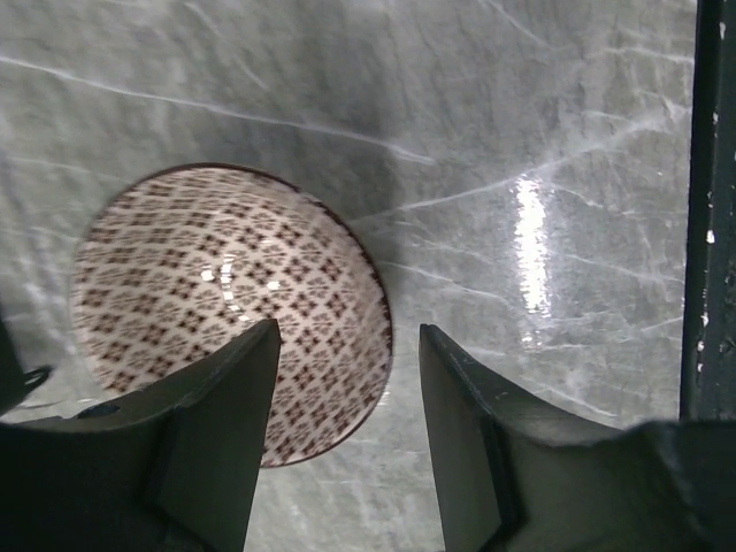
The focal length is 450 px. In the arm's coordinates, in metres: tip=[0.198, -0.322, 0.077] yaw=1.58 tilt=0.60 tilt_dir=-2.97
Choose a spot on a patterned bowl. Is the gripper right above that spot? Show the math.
Patterned bowl: pixel (208, 250)
Spot straight below the gripper: (370, 277)
Gap right in the image ≈ -0.070 m
Gap up in the image ≈ 0.016 m
Image right, in the arm's axes = (cos(yaw), sin(yaw)) = (cos(1.58), sin(1.58)) = (-0.009, 1.000)
Image up, in the arm's axes = (-sin(yaw), cos(yaw)) = (-1.000, -0.009)
Move = gap right · image right + gap up · image up = -0.070 · (-0.009, 1.000) + 0.016 · (-1.000, -0.009) = (-0.015, -0.070) m
Goal = tip + move = (0.198, -0.322) + (-0.015, -0.070) = (0.183, -0.392) m
Distance to move = √((-0.015)² + (-0.070)²) = 0.072 m
Lined up (within 0.02 m)? 0.072 ≥ 0.02, so no
